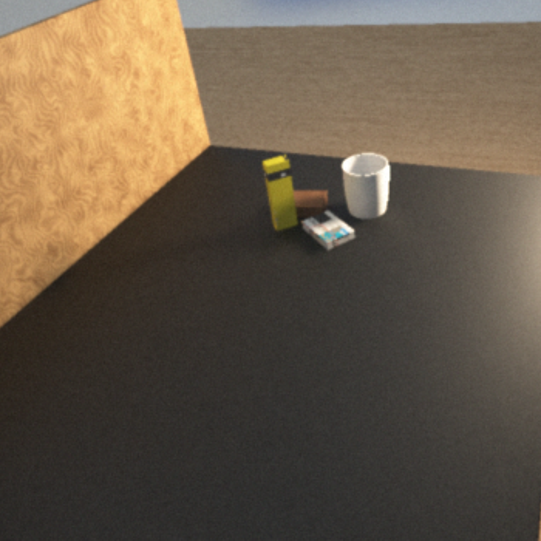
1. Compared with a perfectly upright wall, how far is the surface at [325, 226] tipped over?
89 degrees
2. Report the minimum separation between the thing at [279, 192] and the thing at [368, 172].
102 mm
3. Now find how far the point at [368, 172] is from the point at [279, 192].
197 mm
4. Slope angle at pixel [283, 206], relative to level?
90 degrees
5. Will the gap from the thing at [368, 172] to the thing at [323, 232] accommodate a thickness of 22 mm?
Yes
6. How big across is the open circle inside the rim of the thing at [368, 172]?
83 mm
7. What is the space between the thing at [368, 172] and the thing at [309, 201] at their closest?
44 mm
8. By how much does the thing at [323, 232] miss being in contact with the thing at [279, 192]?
18 mm
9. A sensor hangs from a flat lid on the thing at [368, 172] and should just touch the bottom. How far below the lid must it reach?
93 mm
